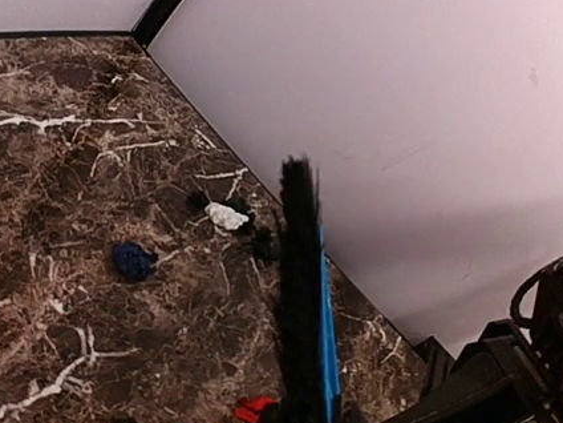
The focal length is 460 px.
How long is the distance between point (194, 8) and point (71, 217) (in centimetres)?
47.8

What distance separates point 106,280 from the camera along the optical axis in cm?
38.4

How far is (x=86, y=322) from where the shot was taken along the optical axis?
343mm

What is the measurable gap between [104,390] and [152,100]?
0.420m

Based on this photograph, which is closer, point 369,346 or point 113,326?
point 113,326

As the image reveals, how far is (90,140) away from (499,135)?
0.539 meters

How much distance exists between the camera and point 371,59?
63.4 centimetres

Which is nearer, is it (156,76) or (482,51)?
(482,51)

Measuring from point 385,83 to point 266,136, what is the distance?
21.3 centimetres

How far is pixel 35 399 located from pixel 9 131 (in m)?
0.264

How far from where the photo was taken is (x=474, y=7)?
1.813ft

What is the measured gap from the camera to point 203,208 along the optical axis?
54.2 centimetres

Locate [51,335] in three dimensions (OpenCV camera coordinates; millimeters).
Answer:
(-177, 97, 313)

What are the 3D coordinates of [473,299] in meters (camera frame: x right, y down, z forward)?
(0.306, 0.145, 0.679)

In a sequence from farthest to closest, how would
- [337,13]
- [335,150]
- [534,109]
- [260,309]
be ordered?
1. [335,150]
2. [337,13]
3. [534,109]
4. [260,309]

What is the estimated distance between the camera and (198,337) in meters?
0.415

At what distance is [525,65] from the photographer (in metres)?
0.549

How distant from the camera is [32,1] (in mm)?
492

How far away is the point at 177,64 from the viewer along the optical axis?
763 millimetres

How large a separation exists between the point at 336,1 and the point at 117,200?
1.404 ft

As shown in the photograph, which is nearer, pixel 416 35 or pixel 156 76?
pixel 416 35

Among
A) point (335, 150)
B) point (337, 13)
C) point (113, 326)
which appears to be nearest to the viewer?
point (113, 326)

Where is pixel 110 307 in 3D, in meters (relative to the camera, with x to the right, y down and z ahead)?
(-0.147, 0.084, 0.369)
